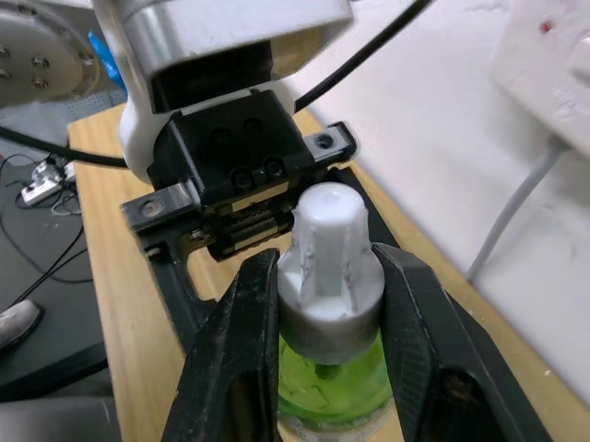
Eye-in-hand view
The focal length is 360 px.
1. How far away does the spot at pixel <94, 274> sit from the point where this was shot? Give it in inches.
13.1 inches.
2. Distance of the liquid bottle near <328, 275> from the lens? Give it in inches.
3.0 inches.
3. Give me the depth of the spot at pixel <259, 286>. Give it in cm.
7.7 centimeters.
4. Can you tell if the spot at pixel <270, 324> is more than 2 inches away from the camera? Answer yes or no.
Yes.
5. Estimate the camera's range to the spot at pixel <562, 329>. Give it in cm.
26.4 centimeters.
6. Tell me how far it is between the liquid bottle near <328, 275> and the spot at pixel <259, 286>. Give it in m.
0.015 meters.
